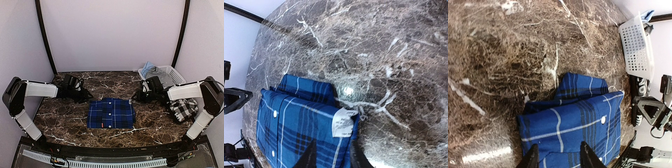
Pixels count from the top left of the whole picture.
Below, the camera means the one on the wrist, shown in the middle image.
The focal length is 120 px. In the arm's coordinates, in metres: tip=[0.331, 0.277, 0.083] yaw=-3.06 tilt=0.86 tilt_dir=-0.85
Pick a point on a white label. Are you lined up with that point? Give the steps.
White label: at (343, 122)
Going straight down, the gripper lands at: (358, 133)
Offset right in the picture: about -0.012 m
Offset up in the picture: about 0.016 m
Picture right, in the arm's axes = (cos(yaw), sin(yaw)) = (cos(-3.06), sin(-3.06)) = (-0.997, -0.082)
Picture up, in the arm's axes = (-sin(yaw), cos(yaw)) = (0.082, -0.997)
Move = offset right * picture right + offset up * picture up = -0.012 * (-0.997, -0.082) + 0.016 * (0.082, -0.997) = (0.013, -0.015) m
Target = tip + move = (0.331, 0.277) + (0.013, -0.015) = (0.344, 0.262) m
Length of the move = sqrt(0.013^2 + (-0.015)^2) = 0.01985 m
Lined up (within 0.02 m)? 0.01985 < 0.02, so yes
